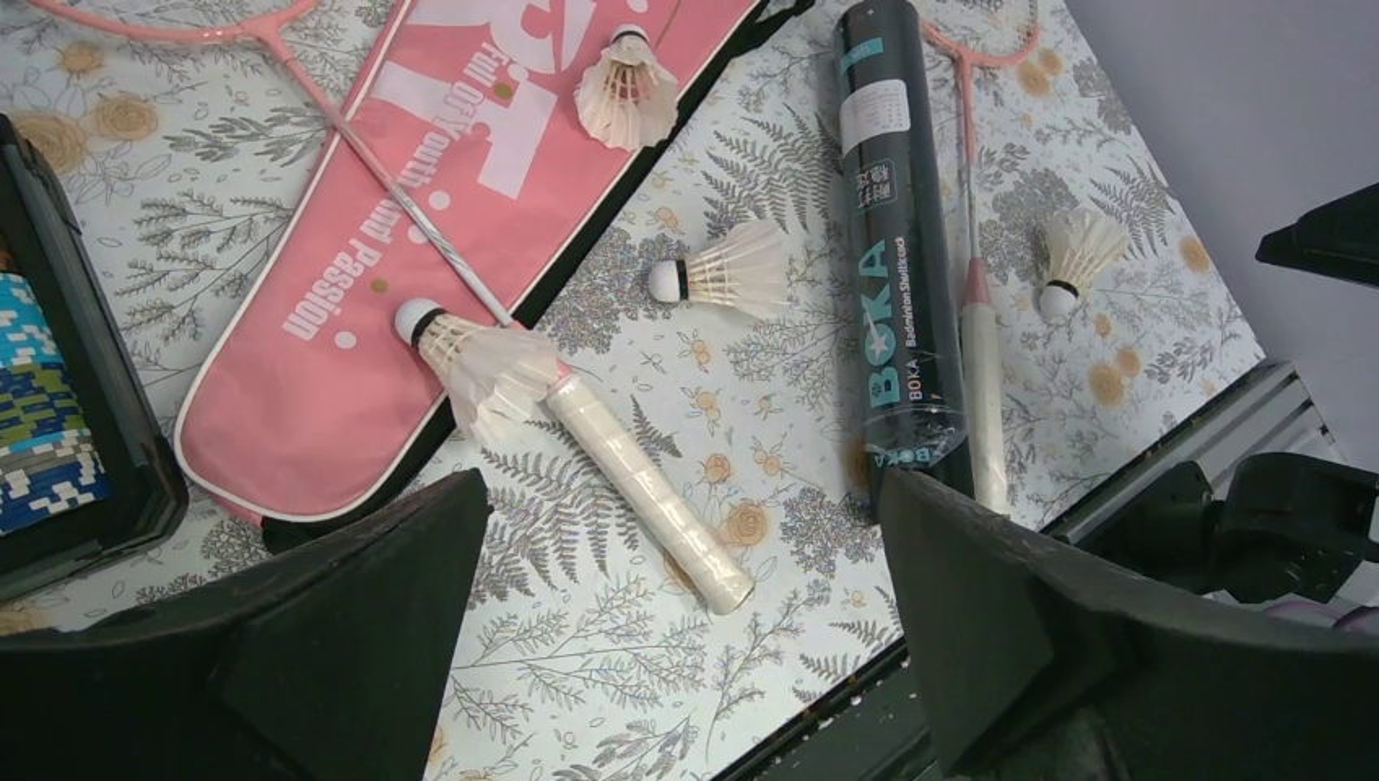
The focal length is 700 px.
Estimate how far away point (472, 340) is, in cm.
35.0
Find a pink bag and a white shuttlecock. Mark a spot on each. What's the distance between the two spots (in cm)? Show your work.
Pink bag: pixel (313, 399), depth ≈ 35.0 cm
White shuttlecock: pixel (630, 90), depth ≈ 43.4 cm
Difference in the image plane ≈ 24.5 cm
Depth difference = 43.4 − 35.0 = 8.4 cm
Straight-line distance = √(difference in the image plane² + depth difference²) = √(24.5² + 8.4²) = 25.9 cm
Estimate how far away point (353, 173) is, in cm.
39.6
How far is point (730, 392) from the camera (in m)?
0.461
